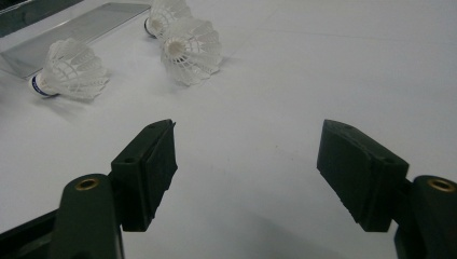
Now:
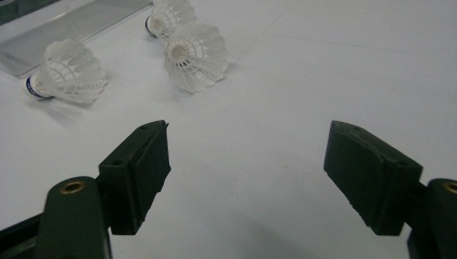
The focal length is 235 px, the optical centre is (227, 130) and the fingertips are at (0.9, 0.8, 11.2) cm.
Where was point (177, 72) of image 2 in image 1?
[174, 67]
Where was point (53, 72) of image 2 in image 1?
[57, 71]
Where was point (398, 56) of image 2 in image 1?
[390, 48]
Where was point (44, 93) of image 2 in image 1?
[49, 90]
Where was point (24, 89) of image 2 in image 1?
[30, 88]
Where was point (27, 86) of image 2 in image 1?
[33, 85]
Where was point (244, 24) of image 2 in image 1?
[239, 22]
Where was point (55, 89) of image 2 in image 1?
[59, 86]
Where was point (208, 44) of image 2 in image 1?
[203, 39]
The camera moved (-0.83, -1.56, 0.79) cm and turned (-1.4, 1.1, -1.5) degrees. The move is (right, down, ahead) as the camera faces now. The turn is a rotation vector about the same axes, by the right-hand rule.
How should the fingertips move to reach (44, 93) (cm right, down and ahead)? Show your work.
In image 1: (49, 90)
Lens distortion: small
Without the rotation = (49, 90) rotated by (1.4, -1.1, 1.5) degrees = (42, 79)
Disparity in y = 79 - 93 = -14 px
Pixels from centre = 79 - 130 = -51 px
Depth = (focal length * move down - pixels from centre * move ahead) / disparity = (235 * (-1.56) - (-51) * 0.79) / (-14) = (-366.6 - (-40.29)) / (-14) = -326.31 / (-14) = 23.3 cm
Right of the camera: about -18.3 cm
Down from the camera: about -3.7 cm
From the fingertips = (right, down, depth) - fingertips = (-18.3, -3.7, 23.3) - (0.9, 0.8, 11.2) = (-19.2, -4.5, 12.1) cm
Between the fingers? no
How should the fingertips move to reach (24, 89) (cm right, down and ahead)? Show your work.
In image 1: (30, 88)
Lens distortion: small
Without the rotation = (30, 88) rotated by (1.4, -1.1, 1.5) degrees = (22, 76)
Disparity in y = 76 - 89 = -13 px
Pixels from centre = 76 - 130 = -54 px
Depth = (focal length * move down - pixels from centre * move ahead) / disparity = (235 * (-1.56) - (-54) * 0.79) / (-13) = (-366.6 - (-42.66)) / (-13) = -323.94 / (-13) = 24.9 cm
Right of the camera: about -21.8 cm
Down from the camera: about -4.4 cm
From the fingertips = (right, down, depth) - fingertips = (-21.8, -4.4, 24.9) - (0.9, 0.8, 11.2) = (-22.7, -5.2, 13.7) cm
Between the fingers? no
